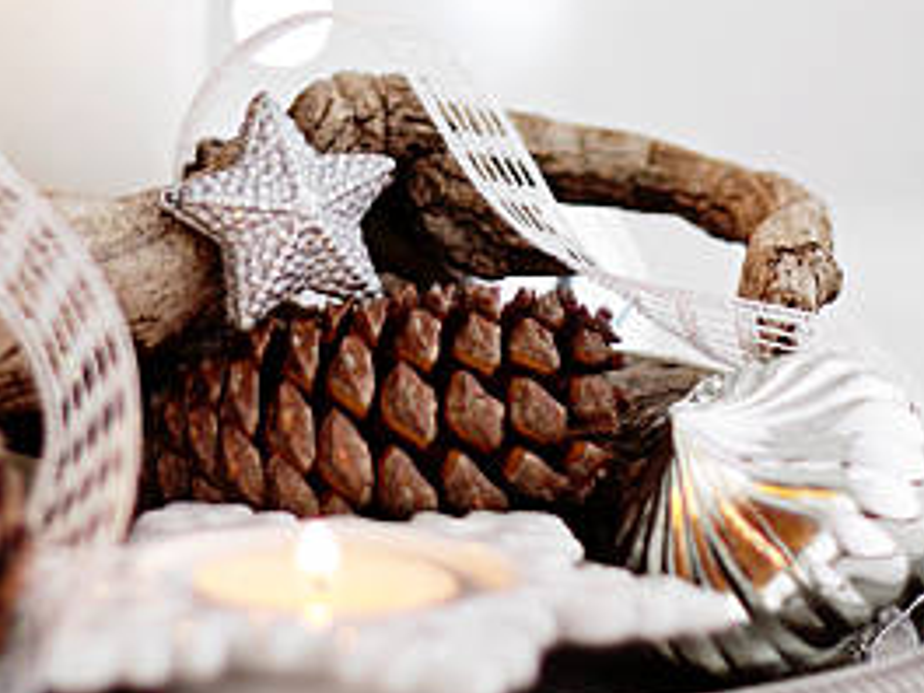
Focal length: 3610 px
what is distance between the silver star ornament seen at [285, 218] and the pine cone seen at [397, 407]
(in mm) 41
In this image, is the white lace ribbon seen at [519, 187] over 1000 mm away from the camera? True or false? False.
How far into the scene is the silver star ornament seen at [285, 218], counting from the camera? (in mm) 596
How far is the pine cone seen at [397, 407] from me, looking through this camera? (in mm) 571
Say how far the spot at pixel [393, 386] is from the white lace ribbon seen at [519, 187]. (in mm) 56
